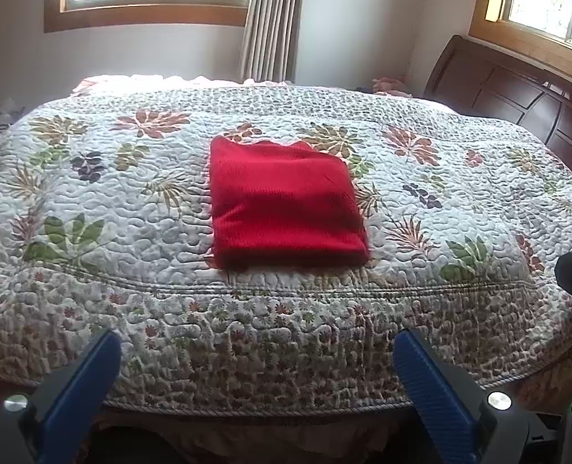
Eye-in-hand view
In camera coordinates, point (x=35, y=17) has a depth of 1517 millimetres.
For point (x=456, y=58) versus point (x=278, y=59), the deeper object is point (x=278, y=59).
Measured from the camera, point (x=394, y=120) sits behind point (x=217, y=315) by 461 millimetres.
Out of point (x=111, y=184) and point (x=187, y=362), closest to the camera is point (x=187, y=362).
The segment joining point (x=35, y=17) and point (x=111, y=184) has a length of 2268 millimetres.
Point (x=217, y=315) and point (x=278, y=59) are 2086 millimetres apart.
